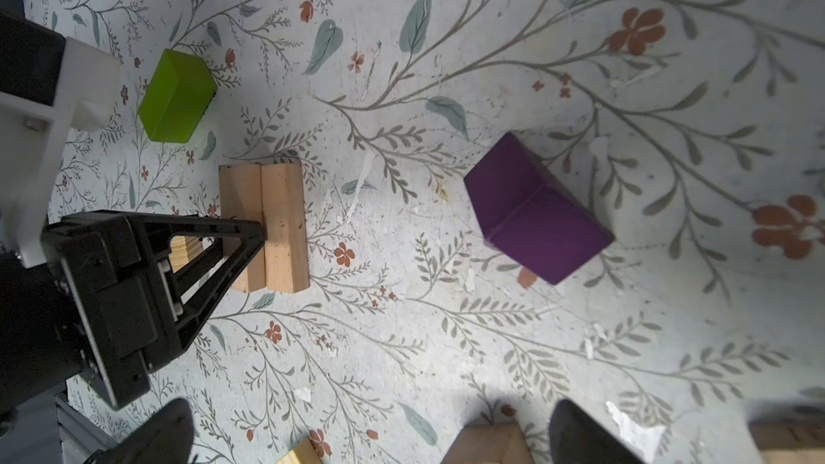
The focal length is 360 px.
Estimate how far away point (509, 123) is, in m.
0.156
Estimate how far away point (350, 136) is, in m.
0.205
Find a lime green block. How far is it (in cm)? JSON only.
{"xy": [175, 97], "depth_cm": 25.7}
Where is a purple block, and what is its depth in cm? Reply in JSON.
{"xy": [534, 211], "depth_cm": 12.9}
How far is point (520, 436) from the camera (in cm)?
16.2
